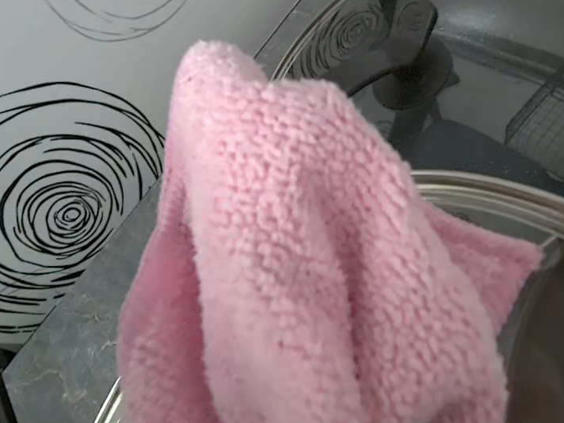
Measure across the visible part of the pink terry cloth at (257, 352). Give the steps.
Actual span: about 7.0 cm
Edge pixels: (119, 351), (498, 354)
Span in the image = sqrt((498 - 119)^2 + (354 - 351)^2) = 379 px
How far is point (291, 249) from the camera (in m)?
0.08
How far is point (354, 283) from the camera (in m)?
0.09
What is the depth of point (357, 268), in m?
0.09
